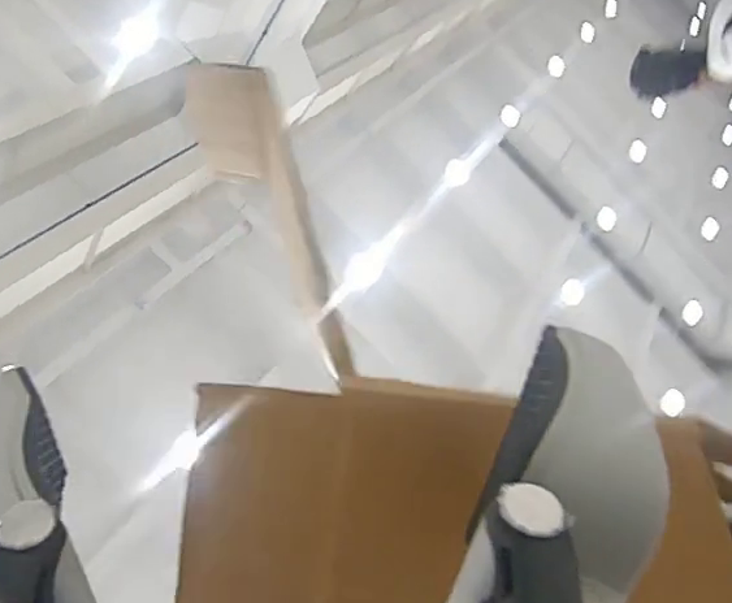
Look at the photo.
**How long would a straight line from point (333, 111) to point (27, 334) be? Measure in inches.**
Close to 139.6 in.

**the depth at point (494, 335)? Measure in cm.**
557.3 cm or so.

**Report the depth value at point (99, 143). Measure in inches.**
Somewhere near 204.7 in.

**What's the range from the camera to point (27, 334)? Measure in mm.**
4156 mm from the camera.

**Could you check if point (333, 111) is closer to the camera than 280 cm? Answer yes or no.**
no

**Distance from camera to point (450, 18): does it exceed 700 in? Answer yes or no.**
no

